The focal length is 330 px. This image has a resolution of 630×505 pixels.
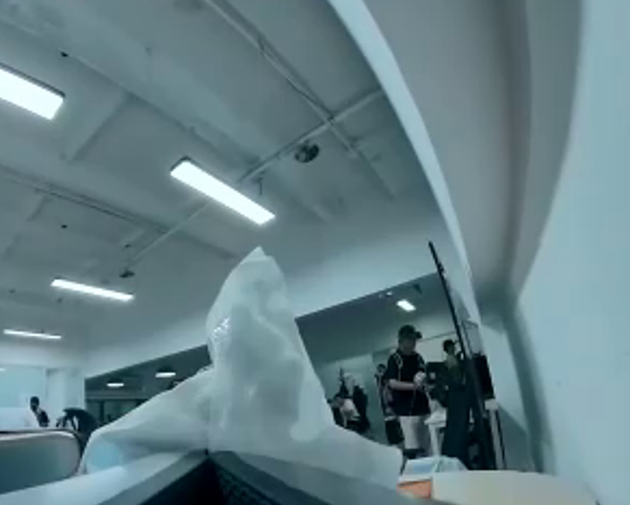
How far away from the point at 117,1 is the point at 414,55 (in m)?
2.072

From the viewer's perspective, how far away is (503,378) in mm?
2713

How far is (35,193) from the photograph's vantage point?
2750mm

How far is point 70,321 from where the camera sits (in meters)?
4.785

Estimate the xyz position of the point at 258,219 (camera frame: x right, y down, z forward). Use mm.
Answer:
(-538, -323, 3178)

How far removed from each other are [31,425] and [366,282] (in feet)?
11.443

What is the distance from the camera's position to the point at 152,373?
200.93 inches

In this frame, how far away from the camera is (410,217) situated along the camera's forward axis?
3.846 metres

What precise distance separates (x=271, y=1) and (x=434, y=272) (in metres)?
2.903

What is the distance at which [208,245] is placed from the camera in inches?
177.05

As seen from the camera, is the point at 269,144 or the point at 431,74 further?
the point at 269,144

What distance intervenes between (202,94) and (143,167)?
1083mm

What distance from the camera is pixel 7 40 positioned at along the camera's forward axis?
137.4cm

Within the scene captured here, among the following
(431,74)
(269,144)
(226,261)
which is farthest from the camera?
(226,261)

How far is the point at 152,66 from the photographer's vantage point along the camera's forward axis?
194.0 centimetres

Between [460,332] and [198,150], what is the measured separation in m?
2.593

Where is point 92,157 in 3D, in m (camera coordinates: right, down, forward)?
(-2.028, -0.961, 2.559)

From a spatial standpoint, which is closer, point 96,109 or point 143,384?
point 96,109

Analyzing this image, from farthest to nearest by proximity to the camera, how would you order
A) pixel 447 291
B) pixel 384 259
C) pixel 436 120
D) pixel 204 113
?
pixel 384 259, pixel 204 113, pixel 447 291, pixel 436 120

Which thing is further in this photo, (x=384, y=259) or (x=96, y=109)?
(x=384, y=259)

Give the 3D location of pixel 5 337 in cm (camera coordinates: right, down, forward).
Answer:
(-549.4, 146.8, 406.0)

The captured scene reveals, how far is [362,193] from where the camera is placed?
13.200 feet

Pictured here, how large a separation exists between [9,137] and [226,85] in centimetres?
197.3
